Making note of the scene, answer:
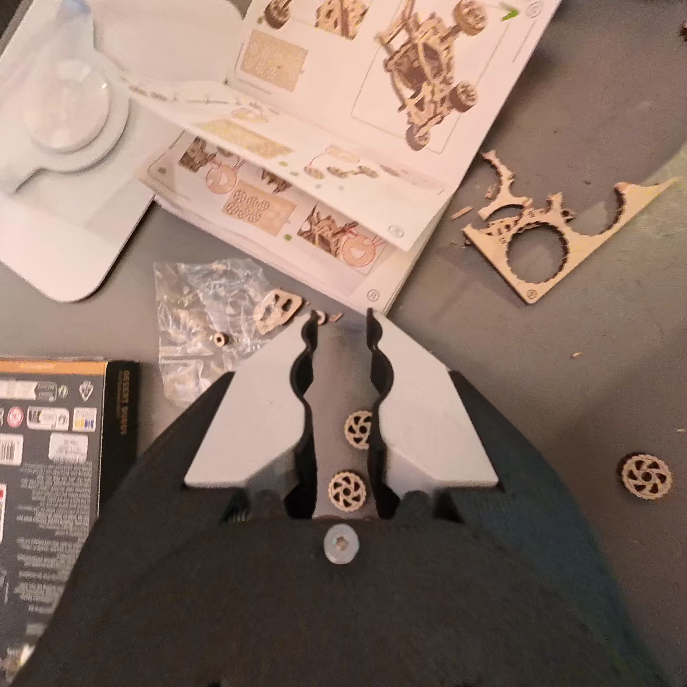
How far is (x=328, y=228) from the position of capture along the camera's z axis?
0.520 feet

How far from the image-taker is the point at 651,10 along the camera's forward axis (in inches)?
6.15

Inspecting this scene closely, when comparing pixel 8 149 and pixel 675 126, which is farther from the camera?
pixel 8 149

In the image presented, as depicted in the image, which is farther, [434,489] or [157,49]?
[157,49]

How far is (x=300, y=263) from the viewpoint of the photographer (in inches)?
6.11

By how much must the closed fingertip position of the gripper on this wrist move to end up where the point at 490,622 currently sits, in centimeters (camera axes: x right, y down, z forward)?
(2.1, 5.5, -11.1)

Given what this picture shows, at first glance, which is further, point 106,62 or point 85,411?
point 106,62

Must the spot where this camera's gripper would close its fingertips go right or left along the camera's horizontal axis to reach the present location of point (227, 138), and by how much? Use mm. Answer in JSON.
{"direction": "left", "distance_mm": 50}

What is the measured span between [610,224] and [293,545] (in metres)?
0.21

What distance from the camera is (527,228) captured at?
157 mm

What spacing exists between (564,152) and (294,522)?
0.22 meters

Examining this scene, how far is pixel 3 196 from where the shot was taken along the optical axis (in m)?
0.20

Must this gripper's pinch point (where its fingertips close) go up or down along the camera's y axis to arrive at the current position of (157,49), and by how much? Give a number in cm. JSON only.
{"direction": "up", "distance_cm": 18.2}

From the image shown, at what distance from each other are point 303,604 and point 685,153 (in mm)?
255

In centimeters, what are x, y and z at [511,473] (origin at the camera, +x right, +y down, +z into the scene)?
(3.7, 2.9, 6.4)

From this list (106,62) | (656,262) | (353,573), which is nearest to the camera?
(353,573)

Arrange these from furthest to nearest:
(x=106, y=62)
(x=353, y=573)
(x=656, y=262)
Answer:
(x=106, y=62)
(x=656, y=262)
(x=353, y=573)

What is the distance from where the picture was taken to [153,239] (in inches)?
7.53

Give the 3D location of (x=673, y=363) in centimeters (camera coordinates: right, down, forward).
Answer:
(16.8, 1.0, 14.7)

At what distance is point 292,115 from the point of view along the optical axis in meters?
0.18

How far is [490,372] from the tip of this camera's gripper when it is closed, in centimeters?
8.7

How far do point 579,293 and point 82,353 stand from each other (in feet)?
1.00

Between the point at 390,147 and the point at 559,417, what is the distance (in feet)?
0.57

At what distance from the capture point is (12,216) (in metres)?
0.20

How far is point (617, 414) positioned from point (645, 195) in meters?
0.11

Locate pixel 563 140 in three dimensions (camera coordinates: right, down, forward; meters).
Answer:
(0.122, -0.112, 0.160)

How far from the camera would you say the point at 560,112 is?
16.1 cm
